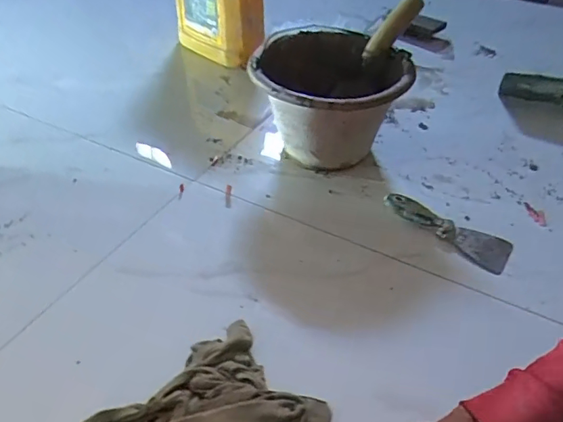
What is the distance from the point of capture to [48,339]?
1.951ft

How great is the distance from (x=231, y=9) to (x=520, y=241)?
2.385ft

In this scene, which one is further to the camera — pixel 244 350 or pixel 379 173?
pixel 379 173

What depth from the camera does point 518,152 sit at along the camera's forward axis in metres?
0.869

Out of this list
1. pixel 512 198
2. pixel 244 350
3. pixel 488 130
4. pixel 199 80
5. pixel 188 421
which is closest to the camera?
pixel 188 421

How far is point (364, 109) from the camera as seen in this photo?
69.2cm

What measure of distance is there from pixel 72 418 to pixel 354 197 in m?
0.475

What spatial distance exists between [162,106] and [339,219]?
444 mm

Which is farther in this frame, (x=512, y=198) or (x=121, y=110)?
(x=121, y=110)

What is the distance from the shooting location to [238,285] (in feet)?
2.113

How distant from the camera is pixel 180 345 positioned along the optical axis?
1.944 feet

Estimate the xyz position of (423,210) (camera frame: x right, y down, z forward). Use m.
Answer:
(0.210, -0.001, 0.717)

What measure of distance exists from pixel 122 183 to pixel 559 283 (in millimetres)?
679

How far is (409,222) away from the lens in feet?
2.325

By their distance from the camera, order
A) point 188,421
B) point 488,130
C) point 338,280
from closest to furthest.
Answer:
point 188,421 → point 338,280 → point 488,130

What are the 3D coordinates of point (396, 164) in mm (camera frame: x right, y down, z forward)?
(197, -79, 832)

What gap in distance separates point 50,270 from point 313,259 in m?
0.354

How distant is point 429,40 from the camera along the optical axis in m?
1.208

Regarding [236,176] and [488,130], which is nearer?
[236,176]

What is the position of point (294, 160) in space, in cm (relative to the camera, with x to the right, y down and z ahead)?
(2.3, -8.7, 84.6)

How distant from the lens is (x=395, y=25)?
0.737 metres

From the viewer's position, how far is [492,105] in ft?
3.292

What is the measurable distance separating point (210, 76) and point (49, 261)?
618 mm
